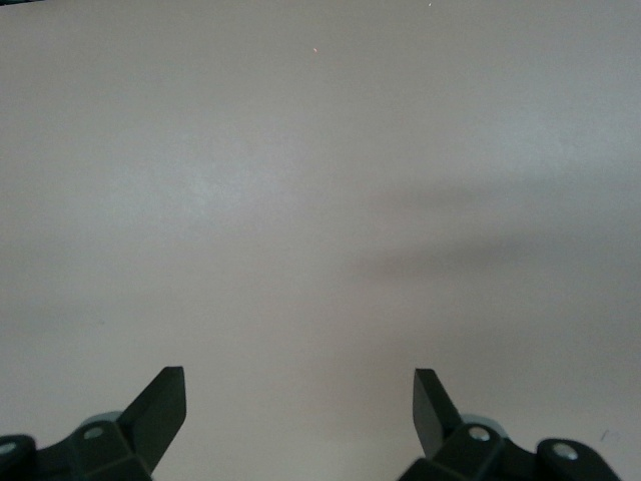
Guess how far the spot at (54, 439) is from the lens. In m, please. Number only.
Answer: 0.667
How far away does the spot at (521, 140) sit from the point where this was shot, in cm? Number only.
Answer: 50.4
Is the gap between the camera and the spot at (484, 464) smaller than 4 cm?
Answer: No.
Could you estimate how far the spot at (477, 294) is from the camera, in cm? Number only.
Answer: 54.0
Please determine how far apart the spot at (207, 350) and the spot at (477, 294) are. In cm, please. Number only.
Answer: 39.9
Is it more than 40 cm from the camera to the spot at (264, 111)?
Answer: Yes.
